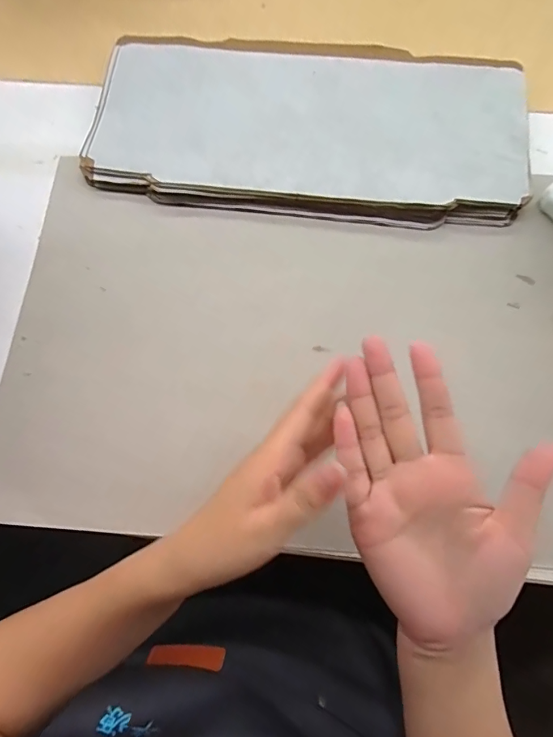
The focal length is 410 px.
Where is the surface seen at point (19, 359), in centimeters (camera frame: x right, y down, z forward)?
(-23.2, -0.8, 37.3)

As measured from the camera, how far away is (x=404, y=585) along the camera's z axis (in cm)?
23.5

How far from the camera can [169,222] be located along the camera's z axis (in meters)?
0.408

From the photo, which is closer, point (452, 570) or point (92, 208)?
point (452, 570)

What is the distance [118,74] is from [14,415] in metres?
0.363

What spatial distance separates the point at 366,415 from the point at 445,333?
190mm

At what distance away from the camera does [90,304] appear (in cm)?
38.8

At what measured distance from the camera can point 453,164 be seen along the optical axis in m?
0.390

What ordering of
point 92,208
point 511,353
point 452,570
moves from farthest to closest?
point 92,208
point 511,353
point 452,570

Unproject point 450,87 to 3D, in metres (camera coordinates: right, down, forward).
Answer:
(0.173, -0.281, 0.413)

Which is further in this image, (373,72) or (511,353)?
(373,72)

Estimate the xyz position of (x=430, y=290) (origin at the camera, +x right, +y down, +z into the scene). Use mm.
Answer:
(149, -75, 399)

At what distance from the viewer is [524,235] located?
0.388 meters

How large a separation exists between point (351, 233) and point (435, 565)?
297 mm

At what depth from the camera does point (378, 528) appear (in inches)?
9.30

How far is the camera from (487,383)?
373mm

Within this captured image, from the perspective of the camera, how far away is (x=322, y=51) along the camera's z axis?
452 millimetres

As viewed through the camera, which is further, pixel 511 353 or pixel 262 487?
pixel 511 353

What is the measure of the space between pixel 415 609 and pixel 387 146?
1.279 feet

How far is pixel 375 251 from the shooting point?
40.5 cm

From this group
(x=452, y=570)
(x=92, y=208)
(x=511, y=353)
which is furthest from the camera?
(x=92, y=208)

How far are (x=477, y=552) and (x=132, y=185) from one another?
1.394 ft

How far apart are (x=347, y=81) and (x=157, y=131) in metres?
0.200
